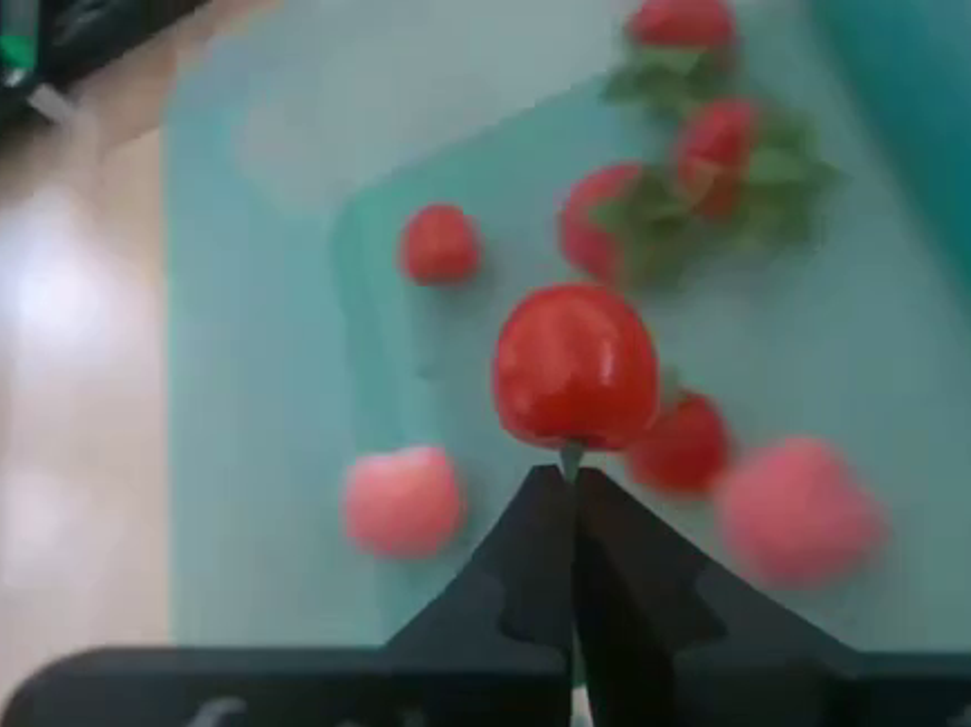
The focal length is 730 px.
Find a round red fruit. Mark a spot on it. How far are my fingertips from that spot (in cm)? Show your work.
Where the fingertips would meet: pixel (563, 526), depth ≈ 10.9 cm
Round red fruit: pixel (571, 365), depth ≈ 9.7 cm
Ahead = object depth - fingertip depth = 9.7 - 10.9 = -1.2 cm
Right of the fingertips ≈ 0.0 cm
Down from the fingertips ≈ -2.3 cm
Total distance = √(ahead² + right² + down²) = √((-1.2)² + 0.0² + (-2.3)²) = 2.6 cm
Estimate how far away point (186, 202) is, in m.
0.297
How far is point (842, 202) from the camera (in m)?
0.188
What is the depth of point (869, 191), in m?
0.186
